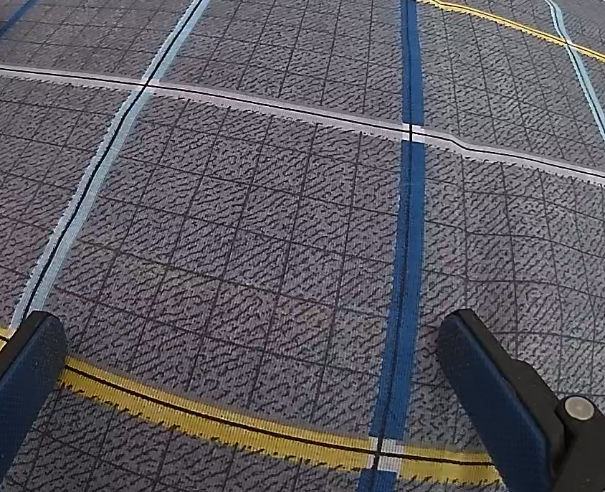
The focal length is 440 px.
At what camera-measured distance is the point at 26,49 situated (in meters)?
0.17

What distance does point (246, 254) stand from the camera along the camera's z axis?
12.8 centimetres

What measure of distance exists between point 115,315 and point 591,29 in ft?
1.03

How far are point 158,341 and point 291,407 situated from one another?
0.128 feet

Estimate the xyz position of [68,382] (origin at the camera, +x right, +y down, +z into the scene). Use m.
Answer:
(-0.061, 0.039, 0.103)

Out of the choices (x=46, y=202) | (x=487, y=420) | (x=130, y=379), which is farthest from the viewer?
(x=46, y=202)

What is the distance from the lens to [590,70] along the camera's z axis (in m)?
0.20

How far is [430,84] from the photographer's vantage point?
0.563ft

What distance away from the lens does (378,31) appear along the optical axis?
0.19m

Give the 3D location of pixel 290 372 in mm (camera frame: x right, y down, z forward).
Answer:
(-3, 33, 112)

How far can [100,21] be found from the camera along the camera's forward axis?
17.9 centimetres

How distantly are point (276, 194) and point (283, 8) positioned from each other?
11.2 cm

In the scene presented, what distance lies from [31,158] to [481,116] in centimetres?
17.7

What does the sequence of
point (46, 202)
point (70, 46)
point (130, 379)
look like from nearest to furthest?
point (130, 379)
point (46, 202)
point (70, 46)

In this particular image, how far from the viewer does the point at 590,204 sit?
149 millimetres

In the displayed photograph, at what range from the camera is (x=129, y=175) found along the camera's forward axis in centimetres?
13.6

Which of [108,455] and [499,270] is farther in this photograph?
[499,270]

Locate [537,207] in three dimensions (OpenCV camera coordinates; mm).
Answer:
(86, -11, 145)

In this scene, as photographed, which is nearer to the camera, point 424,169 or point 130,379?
point 130,379

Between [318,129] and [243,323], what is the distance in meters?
0.07

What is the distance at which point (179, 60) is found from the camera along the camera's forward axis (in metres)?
0.17

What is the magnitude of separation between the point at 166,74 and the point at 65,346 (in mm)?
113
